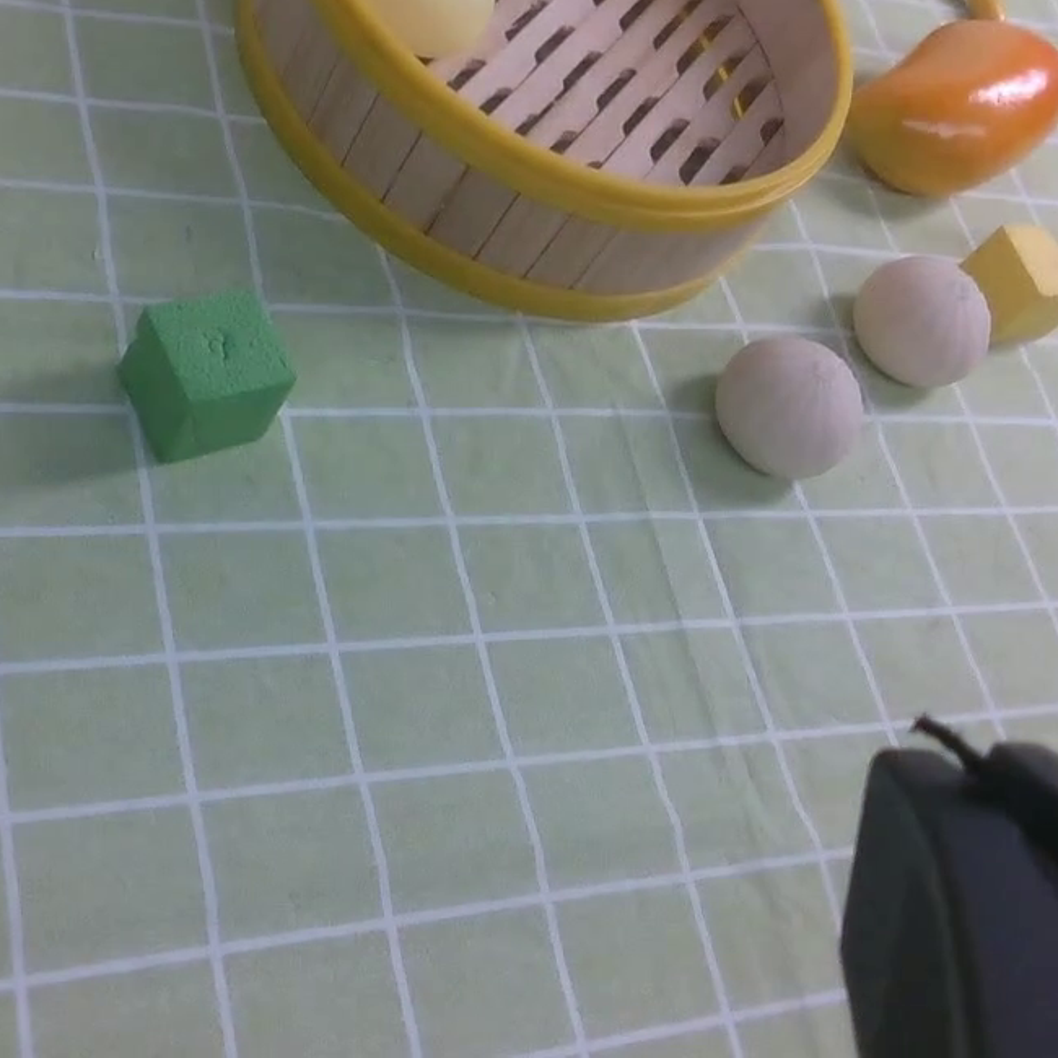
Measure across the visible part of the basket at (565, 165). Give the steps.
True size ≈ 21.6 cm
Opposite edges: (259, 104), (847, 104)
Size in the image = 847 − 259 = 588 px
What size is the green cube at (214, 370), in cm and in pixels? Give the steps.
True size ≈ 4.7 cm
Opposite edges: (127, 393), (285, 352)
Size in the image = √((285 − 127)² + (393 − 352)²) = 163 px
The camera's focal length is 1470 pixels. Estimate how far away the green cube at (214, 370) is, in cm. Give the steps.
Depth = focal length × true size ÷ size in the image = 1470 × 4.7 ÷ 163 = 42.4 cm
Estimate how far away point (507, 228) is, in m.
0.475
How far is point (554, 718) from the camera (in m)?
0.437
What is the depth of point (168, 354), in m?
0.407
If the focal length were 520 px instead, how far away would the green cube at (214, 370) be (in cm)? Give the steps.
Depth = focal length × true size ÷ size in the image = 520 × 4.7 ÷ 163 = 15.0 cm
